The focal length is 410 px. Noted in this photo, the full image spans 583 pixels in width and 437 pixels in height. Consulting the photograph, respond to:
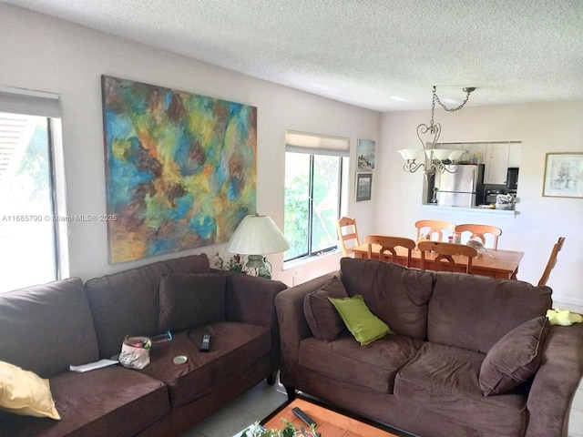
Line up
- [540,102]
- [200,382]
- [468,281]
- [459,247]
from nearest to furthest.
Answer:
[200,382] → [468,281] → [459,247] → [540,102]

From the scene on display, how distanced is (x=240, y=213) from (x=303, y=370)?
5.08 feet

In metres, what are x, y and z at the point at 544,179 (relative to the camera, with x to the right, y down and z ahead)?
(3.04, -0.47, 4.88)

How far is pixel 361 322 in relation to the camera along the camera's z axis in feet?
8.84

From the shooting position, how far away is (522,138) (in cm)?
501

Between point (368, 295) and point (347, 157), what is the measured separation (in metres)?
2.75

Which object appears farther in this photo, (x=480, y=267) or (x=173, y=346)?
(x=480, y=267)

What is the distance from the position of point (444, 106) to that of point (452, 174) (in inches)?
41.3

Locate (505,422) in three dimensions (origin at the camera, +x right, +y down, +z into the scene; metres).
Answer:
(1.06, 1.01, 2.00)

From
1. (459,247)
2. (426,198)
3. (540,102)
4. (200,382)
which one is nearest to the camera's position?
(200,382)

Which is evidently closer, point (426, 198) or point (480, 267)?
point (480, 267)

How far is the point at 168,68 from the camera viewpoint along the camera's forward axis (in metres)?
2.98

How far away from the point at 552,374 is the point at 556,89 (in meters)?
3.20

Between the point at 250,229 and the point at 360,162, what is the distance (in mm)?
2793

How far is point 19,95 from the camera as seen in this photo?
219 centimetres

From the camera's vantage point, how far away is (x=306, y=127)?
4.50 meters

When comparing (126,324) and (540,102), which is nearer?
(126,324)

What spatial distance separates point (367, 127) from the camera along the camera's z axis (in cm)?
570

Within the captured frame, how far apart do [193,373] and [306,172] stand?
3.06 m

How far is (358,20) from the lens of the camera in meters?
2.21

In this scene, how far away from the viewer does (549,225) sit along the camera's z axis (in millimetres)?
4895

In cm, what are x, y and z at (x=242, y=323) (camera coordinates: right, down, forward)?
(-35, 76, 292)

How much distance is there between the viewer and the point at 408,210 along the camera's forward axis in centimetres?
589
